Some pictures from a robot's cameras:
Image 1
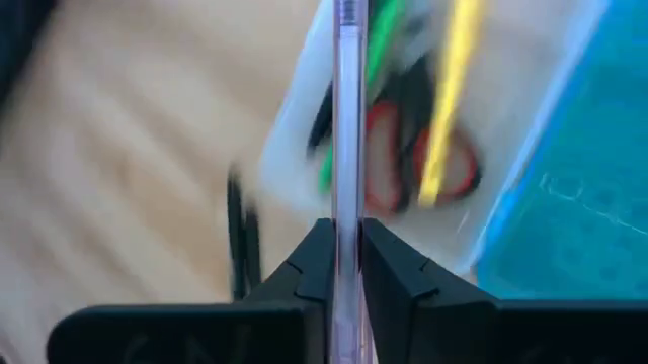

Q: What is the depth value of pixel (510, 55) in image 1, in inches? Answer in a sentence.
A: Its depth is about 7.5 inches.
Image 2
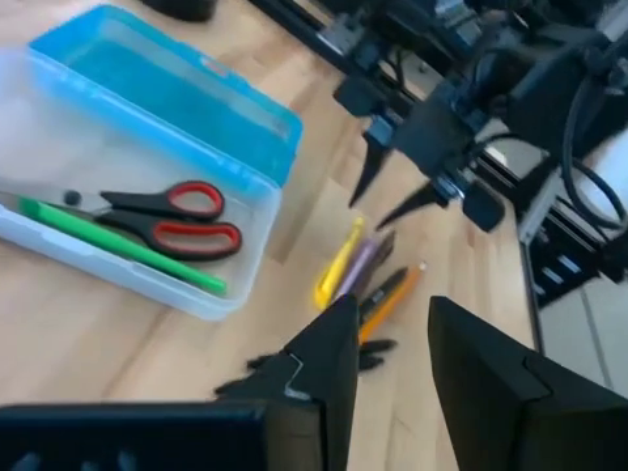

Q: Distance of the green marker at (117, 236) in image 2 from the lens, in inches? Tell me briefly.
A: Approximately 11.5 inches.
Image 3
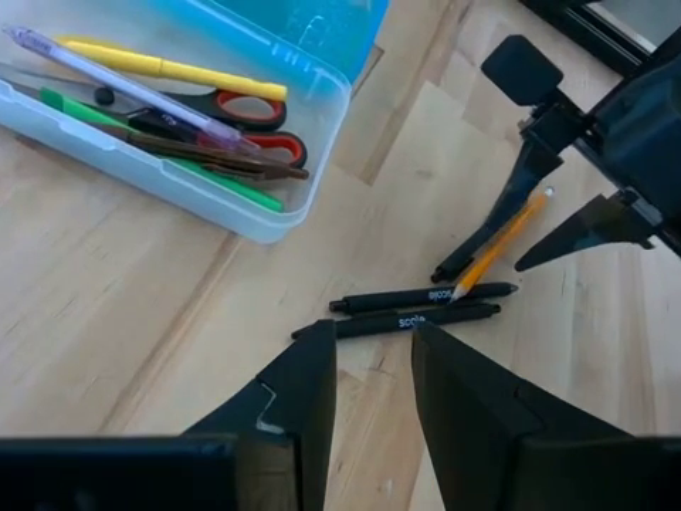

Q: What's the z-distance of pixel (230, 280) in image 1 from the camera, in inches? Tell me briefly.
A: 9.7 inches from the camera.
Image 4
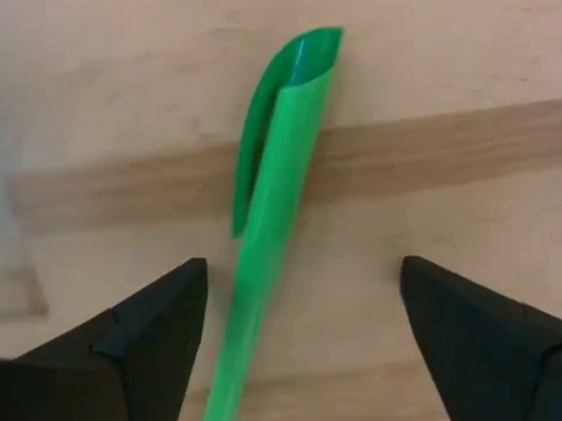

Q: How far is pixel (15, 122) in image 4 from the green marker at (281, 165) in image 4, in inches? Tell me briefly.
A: approx 2.8 inches
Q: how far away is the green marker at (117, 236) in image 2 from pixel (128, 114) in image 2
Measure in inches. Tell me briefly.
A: Somewhere around 5.0 inches.
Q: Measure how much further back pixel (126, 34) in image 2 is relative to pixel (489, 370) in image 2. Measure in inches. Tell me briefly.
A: Close to 15.8 inches.
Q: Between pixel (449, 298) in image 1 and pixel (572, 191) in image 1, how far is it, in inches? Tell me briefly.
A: Approximately 6.4 inches.
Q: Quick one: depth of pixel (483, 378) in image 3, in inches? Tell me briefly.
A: Approximately 2.9 inches.
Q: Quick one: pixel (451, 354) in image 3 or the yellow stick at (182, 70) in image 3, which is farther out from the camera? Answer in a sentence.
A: My answer is the yellow stick at (182, 70) in image 3.
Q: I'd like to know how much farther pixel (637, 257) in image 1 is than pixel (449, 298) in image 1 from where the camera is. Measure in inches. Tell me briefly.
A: Something like 4.2 inches.
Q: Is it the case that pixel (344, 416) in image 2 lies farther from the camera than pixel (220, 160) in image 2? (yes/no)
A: No
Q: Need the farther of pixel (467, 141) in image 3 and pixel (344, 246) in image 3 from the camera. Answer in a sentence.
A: I'd go with pixel (467, 141) in image 3.
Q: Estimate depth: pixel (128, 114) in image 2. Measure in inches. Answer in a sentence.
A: The depth is 14.4 inches.
